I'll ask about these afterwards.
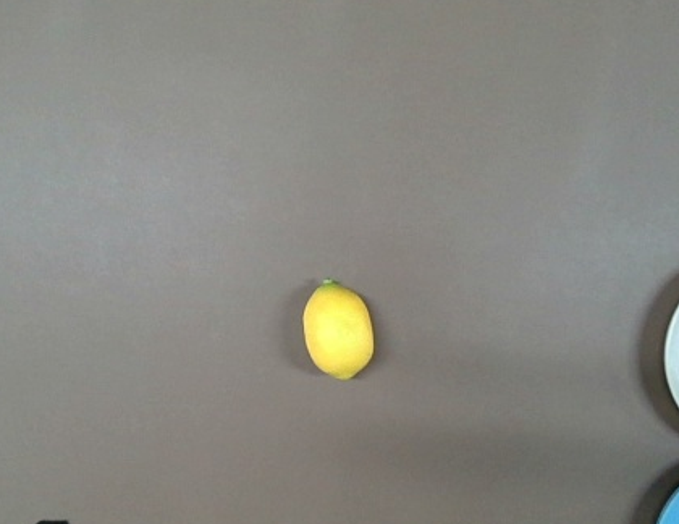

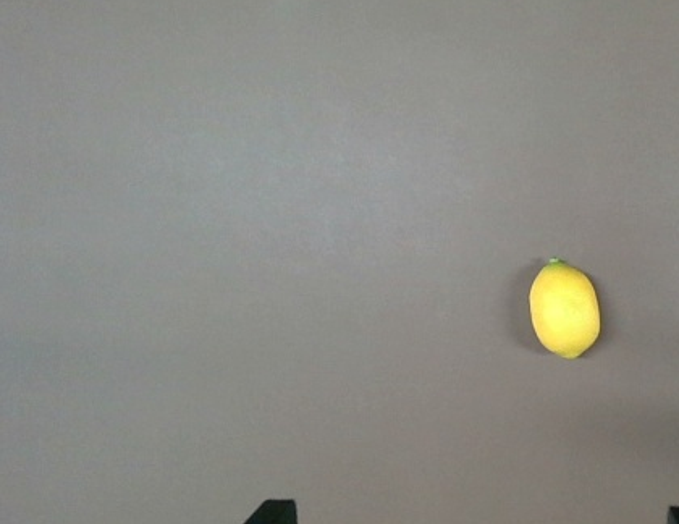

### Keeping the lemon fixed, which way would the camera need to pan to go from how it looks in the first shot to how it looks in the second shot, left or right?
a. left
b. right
a.

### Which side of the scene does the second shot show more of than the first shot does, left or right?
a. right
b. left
b.

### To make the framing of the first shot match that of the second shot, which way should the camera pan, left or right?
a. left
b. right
a.

